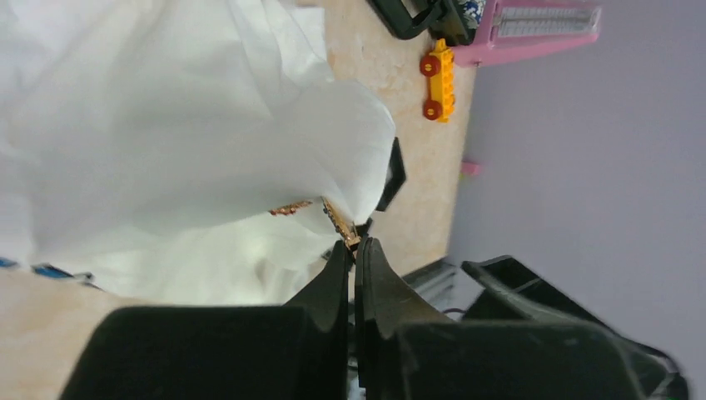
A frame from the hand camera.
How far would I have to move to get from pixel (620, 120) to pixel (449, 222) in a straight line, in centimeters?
roughly 34.6 cm
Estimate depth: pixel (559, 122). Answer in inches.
26.4 in.
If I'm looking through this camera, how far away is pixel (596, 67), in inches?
The depth is 24.9 in.
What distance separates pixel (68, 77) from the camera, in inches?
Close to 6.9 in.
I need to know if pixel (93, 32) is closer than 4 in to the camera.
no
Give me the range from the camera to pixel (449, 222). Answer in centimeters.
Looks like 73.2 cm.
